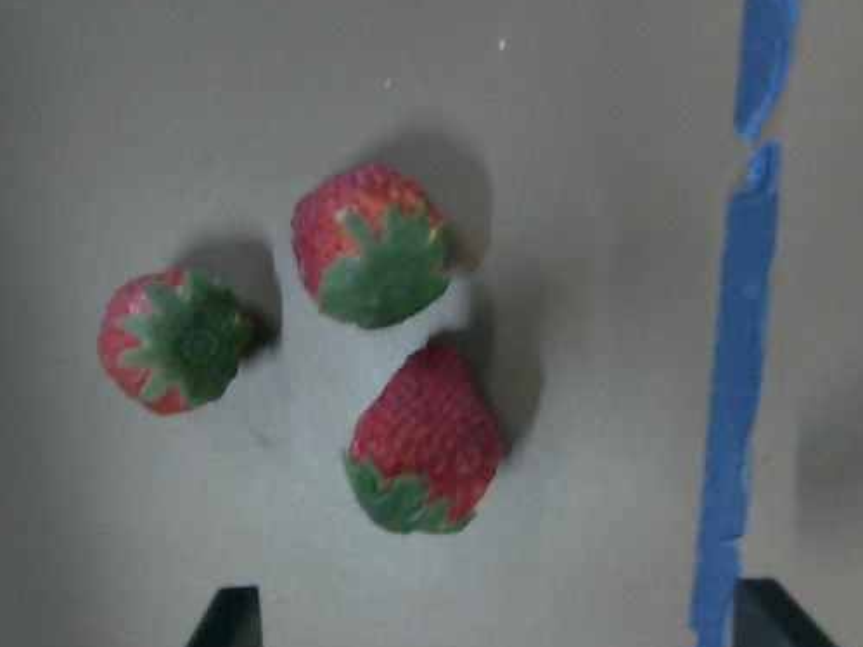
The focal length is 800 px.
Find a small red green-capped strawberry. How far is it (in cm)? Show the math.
Location: (369, 230)
Edges: (335, 177), (405, 317)
Size in the image = √((405 − 335)² + (317 − 177)²) = 157 px
Real size ≈ 3.1 cm
Depth = focal length × real size / size in the image = 800 × 3.1 / 157 = 15.8 cm
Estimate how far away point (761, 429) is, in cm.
17.0
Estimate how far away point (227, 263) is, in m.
0.193
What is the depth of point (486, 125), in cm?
16.9
